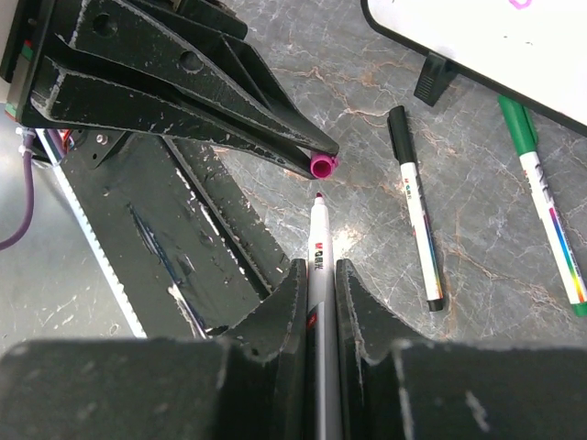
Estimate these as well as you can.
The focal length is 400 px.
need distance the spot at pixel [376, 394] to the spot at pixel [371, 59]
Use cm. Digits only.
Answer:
29.0
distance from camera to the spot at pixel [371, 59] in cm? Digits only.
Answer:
29.6
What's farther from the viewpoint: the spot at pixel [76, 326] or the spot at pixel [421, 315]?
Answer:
spot at pixel [76, 326]
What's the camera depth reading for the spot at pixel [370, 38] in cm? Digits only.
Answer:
29.9
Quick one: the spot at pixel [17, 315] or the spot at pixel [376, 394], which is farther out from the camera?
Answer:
spot at pixel [17, 315]
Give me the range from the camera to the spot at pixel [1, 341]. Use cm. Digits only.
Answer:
46.4
